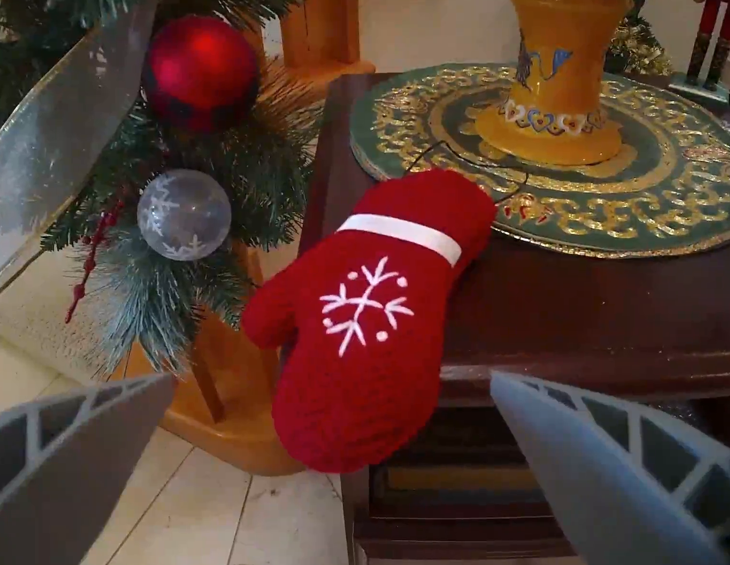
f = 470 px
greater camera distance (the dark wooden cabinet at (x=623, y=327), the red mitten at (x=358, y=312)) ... dark wooden cabinet
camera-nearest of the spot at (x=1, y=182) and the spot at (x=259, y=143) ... spot at (x=1, y=182)
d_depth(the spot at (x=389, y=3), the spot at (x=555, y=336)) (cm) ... 60.3
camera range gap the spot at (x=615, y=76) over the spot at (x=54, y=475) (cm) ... 29.7
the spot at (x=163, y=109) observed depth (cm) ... 28.7
